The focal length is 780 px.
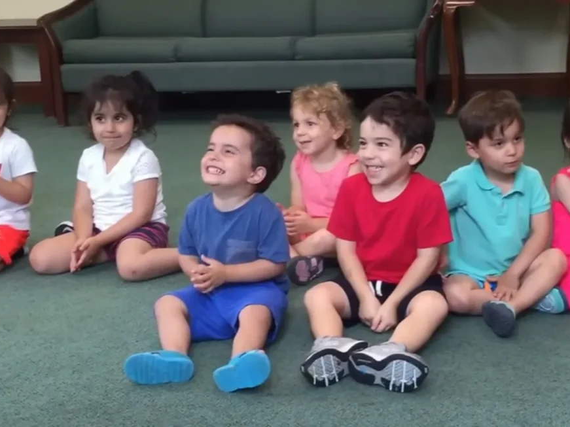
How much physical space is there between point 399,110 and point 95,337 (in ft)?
2.67

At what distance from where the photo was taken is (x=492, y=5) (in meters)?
4.71

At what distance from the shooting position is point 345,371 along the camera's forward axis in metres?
1.45

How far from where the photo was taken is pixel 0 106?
2.19 meters

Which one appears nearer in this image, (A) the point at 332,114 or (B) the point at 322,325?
(B) the point at 322,325

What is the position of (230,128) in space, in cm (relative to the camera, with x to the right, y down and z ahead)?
(-11, -18, 163)

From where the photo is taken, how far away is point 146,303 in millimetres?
1875

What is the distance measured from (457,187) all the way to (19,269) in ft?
3.99

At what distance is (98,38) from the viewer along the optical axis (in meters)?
4.63

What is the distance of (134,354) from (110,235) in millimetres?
677

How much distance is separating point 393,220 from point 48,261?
0.98m

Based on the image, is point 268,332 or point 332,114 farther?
point 332,114

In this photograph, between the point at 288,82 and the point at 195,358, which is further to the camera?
the point at 288,82

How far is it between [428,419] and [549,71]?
396 cm

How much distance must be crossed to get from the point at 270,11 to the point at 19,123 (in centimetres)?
160

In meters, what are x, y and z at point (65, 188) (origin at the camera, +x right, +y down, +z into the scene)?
(-0.84, -0.10, 3.01)

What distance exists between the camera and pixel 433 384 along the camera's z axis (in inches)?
55.8

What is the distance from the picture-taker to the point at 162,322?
1584 millimetres

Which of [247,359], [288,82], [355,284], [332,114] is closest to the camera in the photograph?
[247,359]

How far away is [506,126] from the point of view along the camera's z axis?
171 centimetres

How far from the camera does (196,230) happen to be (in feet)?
5.47

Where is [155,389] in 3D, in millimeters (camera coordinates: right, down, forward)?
(-237, 322, 1437)

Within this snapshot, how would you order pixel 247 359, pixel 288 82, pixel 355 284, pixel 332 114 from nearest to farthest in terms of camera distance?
pixel 247 359 → pixel 355 284 → pixel 332 114 → pixel 288 82
